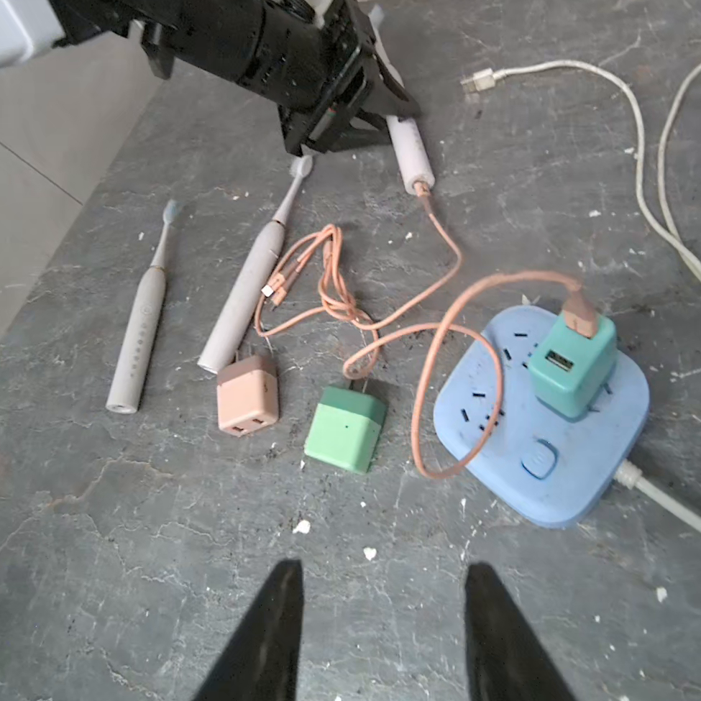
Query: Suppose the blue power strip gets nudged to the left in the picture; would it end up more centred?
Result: yes
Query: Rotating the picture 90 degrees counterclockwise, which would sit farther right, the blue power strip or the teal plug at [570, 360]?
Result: the blue power strip
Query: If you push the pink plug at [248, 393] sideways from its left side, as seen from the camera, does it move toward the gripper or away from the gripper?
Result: toward the gripper
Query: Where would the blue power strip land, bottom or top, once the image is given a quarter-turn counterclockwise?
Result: top
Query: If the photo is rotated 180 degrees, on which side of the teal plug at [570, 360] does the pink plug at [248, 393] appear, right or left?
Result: right
